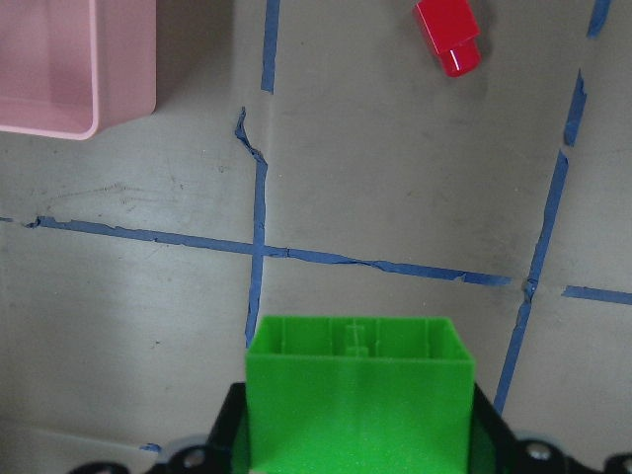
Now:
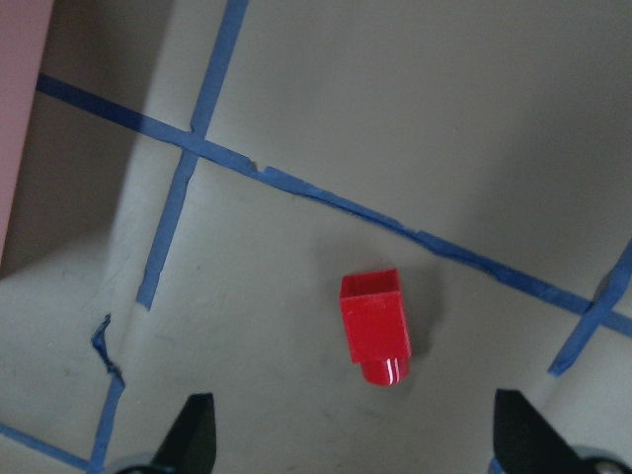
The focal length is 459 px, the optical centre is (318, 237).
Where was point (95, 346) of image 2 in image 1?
[239, 138]
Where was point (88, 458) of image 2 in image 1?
[252, 241]
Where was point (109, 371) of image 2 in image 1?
[253, 157]
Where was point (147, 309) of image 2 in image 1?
[271, 93]
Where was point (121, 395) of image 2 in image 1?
[267, 174]
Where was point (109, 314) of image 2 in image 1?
[243, 107]
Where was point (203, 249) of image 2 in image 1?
[303, 25]
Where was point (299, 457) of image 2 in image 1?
[413, 181]
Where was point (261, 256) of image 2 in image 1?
[346, 15]
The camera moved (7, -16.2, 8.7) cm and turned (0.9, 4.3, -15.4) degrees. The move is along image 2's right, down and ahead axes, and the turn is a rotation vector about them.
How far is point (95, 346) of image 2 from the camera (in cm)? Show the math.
Match in image 1: (239, 138)
Lens distortion: small
Without the rotation = (239, 138) rotated by (-0.9, -4.3, 15.4) degrees = (232, 122)
Shift in y = 122 - 346 = -224 px
Pixels from centre = 122 - 237 = -115 px
Depth = (focal length · move down - pixels from centre · move ahead) / shift = (459 · (-16.2) - (-115) · 8.7) / (-224) = (-7435.8 - (-1000.5)) / (-224) = -6435.3 / (-224) = 28.7 cm
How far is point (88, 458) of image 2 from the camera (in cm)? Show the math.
Match in image 1: (252, 241)
Lens distortion: small
Without the rotation = (252, 241) rotated by (-0.9, -4.3, 15.4) degrees = (217, 226)
Shift in y = 226 - 458 = -232 px
Pixels from centre = 226 - 237 = -11 px
Depth = (focal length · move down - pixels from centre · move ahead) / shift = (459 · (-16.2) - (-11) · 8.7) / (-232) = (-7435.8 - (-95.7)) / (-232) = -7340.1 / (-232) = 31.6 cm
